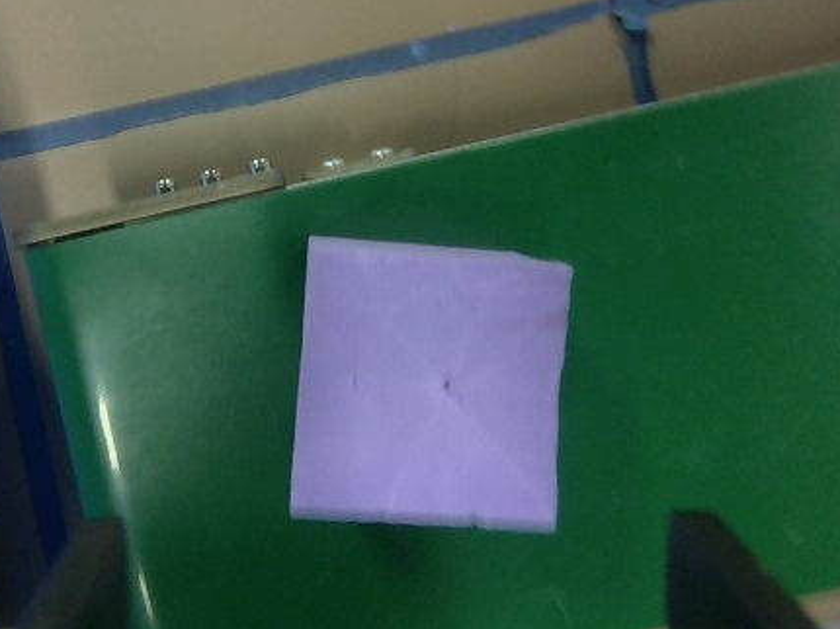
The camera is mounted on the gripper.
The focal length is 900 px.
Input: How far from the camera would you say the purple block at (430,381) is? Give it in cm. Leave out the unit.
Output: 24.4
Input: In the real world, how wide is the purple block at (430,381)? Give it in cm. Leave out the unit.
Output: 7.1
